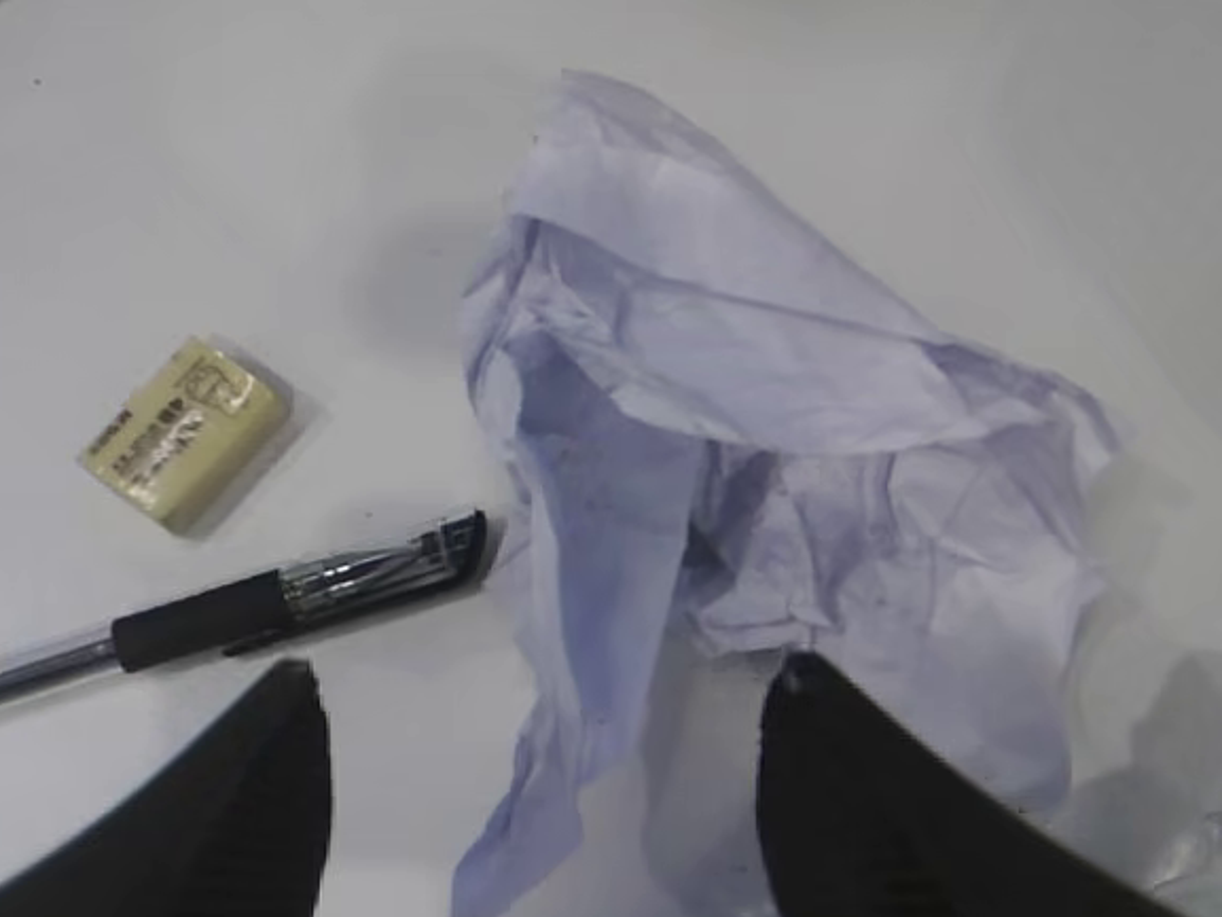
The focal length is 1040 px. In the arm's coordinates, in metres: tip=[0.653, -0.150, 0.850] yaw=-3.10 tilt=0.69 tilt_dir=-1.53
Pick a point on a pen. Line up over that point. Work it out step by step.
Pen: at (244, 615)
Spot straight below the gripper: (530, 708)
Gap right in the image ≈ -0.050 m
Gap up in the image ≈ 0.017 m
Image right, in the arm's axes = (cos(yaw), sin(yaw)) = (cos(-3.10), sin(-3.10)) = (-0.999, -0.042)
Image up, in the arm's axes = (-sin(yaw), cos(yaw)) = (0.042, -0.999)
Move = gap right * image right + gap up * image up = -0.050 * (-0.999, -0.042) + 0.017 * (0.042, -0.999) = (0.051, -0.015) m
Goal = tip + move = (0.653, -0.150) + (0.051, -0.015) = (0.704, -0.165) m
Length of the move = sqrt(0.051^2 + (-0.015)^2) = 0.053 m
Already lined up (within 0.02 m)? 0.053 >= 0.02, so no
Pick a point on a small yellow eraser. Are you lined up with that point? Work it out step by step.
Small yellow eraser: at (185, 435)
Spot straight below the gripper: (530, 708)
Gap right in the image ≈ -0.063 m
Gap up in the image ≈ 0.051 m
Image right, in the arm's axes = (cos(yaw), sin(yaw)) = (cos(-3.10), sin(-3.10)) = (-0.999, -0.042)
Image up, in the arm's axes = (-sin(yaw), cos(yaw)) = (0.042, -0.999)
Move = gap right * image right + gap up * image up = -0.063 * (-0.999, -0.042) + 0.051 * (0.042, -0.999) = (0.065, -0.048) m
Goal = tip + move = (0.653, -0.150) + (0.065, -0.048) = (0.718, -0.198) m
Length of the move = sqrt(0.065^2 + (-0.048)^2) = 0.081 m
Lined up (within 0.02 m)? 0.081 >= 0.02, so no
